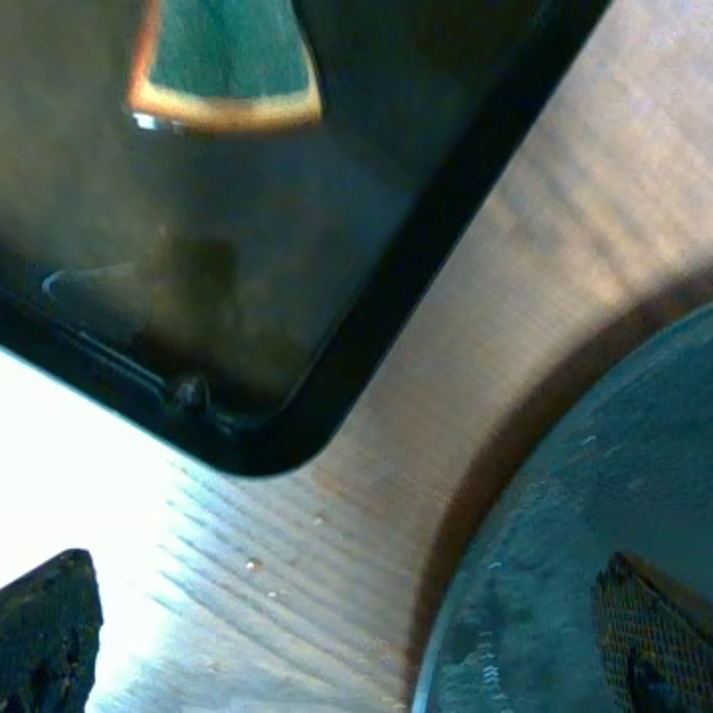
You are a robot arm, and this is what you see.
How distant is the rectangular black tray at (256, 444) from the gripper fingertips?
1. 7.3 inches
2. 4.5 inches
3. 2.7 inches
4. 1.7 inches
Answer: 2.
In the direction the gripper is pointing, how far off is the green scouring sponge at (220, 68)?
1. 16.4 inches
2. 4.7 inches
3. 8.8 inches
Answer: 2.
The green scouring sponge at (220, 68): lateral and vertical shift needed to align the TCP?
1. right: 1.3 inches, down: 2.6 inches
2. left: 1.3 inches, down: 2.6 inches
3. left: 1.3 inches, up: 2.6 inches
4. right: 1.3 inches, up: 2.6 inches
Answer: 3.
